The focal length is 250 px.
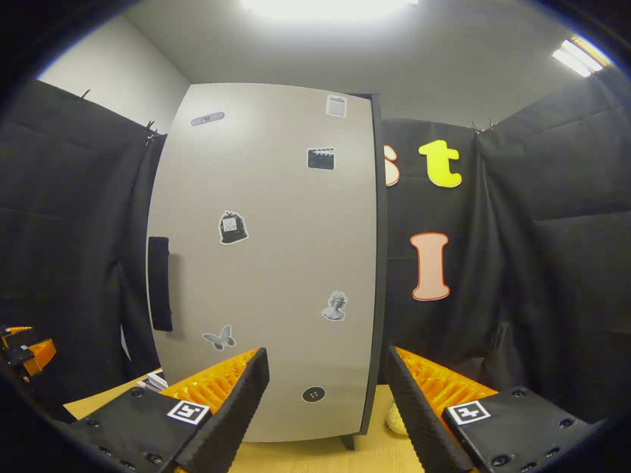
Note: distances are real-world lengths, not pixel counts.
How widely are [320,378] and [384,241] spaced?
0.285 meters

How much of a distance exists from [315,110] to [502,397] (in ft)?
1.568

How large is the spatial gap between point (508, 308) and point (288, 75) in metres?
2.313

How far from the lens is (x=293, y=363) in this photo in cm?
33.6

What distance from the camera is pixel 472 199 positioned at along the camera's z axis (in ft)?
2.994

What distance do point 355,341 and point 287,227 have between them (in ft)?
0.770

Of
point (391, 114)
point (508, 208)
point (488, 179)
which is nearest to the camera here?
point (508, 208)

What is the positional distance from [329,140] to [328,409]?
0.545m

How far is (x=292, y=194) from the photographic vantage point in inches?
14.32

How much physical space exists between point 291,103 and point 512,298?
3.425 feet

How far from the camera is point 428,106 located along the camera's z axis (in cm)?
114.3

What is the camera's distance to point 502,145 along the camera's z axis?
757 mm

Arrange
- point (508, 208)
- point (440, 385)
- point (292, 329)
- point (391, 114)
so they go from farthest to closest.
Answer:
point (391, 114) → point (508, 208) → point (292, 329) → point (440, 385)

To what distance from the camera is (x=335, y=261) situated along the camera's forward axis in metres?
0.365

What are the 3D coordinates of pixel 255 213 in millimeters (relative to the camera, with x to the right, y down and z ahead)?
(-89, -39, 349)

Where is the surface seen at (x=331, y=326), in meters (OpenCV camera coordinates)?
(0.024, 0.159, 0.354)

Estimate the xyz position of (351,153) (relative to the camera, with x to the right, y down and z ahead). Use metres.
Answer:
(0.060, -0.163, 0.388)

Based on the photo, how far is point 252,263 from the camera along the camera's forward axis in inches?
13.42

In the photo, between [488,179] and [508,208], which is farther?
[488,179]

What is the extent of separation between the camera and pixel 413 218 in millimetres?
940

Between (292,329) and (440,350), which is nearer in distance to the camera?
(292,329)

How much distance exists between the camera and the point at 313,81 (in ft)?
4.973

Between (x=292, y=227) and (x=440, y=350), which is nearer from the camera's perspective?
(x=292, y=227)
